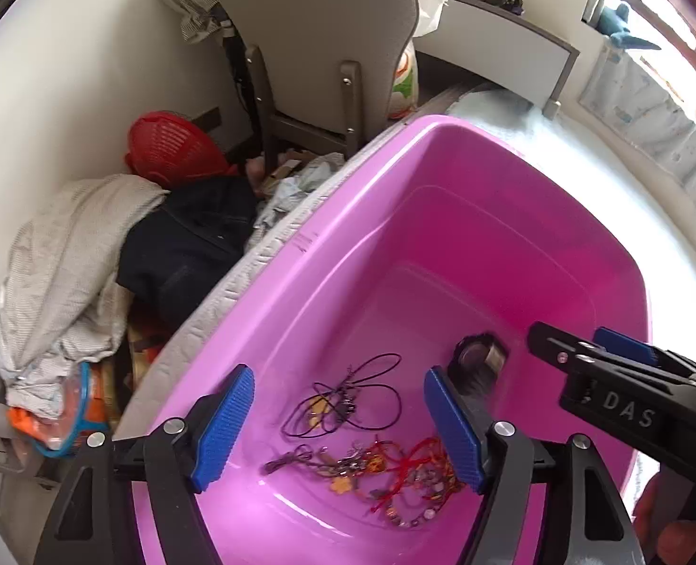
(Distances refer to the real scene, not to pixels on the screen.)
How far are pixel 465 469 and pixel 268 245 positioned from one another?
0.344 metres

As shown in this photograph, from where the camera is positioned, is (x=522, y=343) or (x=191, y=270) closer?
(x=522, y=343)

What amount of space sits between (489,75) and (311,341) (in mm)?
722

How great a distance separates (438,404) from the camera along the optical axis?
0.092 metres

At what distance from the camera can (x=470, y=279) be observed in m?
0.305

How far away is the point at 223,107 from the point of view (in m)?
0.916

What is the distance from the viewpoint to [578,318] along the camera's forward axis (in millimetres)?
224

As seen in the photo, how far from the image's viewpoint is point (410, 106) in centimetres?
58.8

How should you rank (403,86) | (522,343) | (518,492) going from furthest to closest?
(403,86) → (522,343) → (518,492)

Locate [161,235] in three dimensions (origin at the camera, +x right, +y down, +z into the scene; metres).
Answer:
(-0.339, -0.089, 0.447)

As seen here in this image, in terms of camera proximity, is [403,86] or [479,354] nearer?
[479,354]

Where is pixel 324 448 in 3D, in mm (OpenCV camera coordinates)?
(-22, 158, 244)

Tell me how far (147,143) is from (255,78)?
1.104 ft

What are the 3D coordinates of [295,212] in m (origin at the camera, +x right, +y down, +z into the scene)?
(-0.072, -0.097, 0.393)

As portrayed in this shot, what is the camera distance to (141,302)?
0.503 meters

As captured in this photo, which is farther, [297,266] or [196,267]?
[196,267]

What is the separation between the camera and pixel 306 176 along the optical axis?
0.585m

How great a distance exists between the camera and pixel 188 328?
0.308 meters

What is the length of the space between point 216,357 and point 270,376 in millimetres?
61

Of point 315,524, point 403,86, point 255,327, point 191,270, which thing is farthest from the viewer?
point 403,86

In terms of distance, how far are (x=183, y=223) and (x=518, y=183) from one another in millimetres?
537

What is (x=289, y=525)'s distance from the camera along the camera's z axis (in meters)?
0.197

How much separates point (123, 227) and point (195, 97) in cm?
63.5
